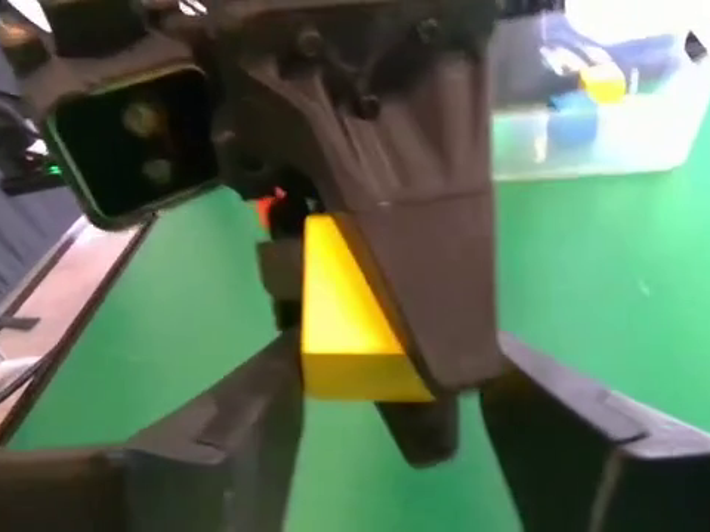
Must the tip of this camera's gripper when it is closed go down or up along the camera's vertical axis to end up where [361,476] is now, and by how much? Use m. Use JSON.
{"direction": "down", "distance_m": 0.081}

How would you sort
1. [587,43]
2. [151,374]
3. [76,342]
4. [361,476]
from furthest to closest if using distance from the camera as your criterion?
[587,43] → [76,342] → [151,374] → [361,476]

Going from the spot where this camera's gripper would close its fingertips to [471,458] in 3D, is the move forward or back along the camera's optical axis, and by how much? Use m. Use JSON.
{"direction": "forward", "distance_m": 0.113}

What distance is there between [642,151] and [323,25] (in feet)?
1.073

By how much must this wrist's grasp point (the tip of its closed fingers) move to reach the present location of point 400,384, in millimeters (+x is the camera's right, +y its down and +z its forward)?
(-1, 4, -15)

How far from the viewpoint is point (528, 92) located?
1.483ft

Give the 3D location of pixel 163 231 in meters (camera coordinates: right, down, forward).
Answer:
(-0.179, -0.032, 0.448)

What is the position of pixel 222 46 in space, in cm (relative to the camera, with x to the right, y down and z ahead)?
(-2.7, -4.6, 10.0)

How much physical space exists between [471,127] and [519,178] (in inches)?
12.11

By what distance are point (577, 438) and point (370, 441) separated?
187 mm

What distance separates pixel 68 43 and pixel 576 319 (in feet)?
0.852

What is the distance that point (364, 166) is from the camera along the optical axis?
94 millimetres

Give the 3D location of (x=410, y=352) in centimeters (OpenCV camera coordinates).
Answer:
(1.0, 1.5, 8.5)

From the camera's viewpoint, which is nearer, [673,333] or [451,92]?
[451,92]

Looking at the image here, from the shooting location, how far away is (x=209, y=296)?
14.09 inches

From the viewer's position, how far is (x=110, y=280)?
0.407 metres

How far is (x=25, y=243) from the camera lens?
2064 mm

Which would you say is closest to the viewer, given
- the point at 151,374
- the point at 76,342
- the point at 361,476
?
the point at 361,476

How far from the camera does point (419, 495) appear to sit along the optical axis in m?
0.215

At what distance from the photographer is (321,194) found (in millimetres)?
97

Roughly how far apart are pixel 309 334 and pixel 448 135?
4.7 cm

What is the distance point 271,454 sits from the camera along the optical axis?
0.076m

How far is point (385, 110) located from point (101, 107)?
0.243 ft

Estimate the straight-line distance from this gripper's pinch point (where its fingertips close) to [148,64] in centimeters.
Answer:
9.4

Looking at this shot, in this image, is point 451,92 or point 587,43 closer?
point 451,92

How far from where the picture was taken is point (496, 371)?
8.4 centimetres

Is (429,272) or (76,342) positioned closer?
(429,272)
